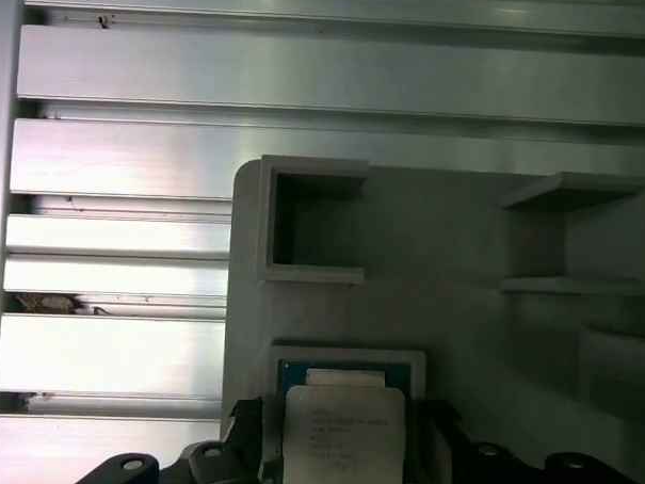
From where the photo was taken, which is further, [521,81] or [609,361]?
[521,81]

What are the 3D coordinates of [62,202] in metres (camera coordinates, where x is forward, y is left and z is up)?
(0.171, 0.107, 0.017)

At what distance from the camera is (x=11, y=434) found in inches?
6.34

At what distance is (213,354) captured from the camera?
16.7cm

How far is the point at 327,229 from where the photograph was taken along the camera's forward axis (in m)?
0.167

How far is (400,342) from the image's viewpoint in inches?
6.48

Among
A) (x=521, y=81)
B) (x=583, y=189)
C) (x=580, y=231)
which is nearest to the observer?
(x=583, y=189)

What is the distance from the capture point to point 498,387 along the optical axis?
0.543ft

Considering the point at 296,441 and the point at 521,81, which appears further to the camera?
the point at 521,81

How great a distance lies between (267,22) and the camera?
0.590 feet

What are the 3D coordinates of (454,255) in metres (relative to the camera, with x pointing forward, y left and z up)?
(0.168, -0.053, -0.005)

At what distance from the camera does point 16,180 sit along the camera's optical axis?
16.8cm

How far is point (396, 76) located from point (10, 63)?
0.160 meters

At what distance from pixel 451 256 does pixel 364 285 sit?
0.121 feet

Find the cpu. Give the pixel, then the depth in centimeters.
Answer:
(343,439), 14.7 centimeters

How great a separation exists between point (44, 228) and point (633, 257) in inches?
8.52

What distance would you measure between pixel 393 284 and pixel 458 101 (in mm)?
83

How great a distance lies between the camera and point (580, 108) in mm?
182
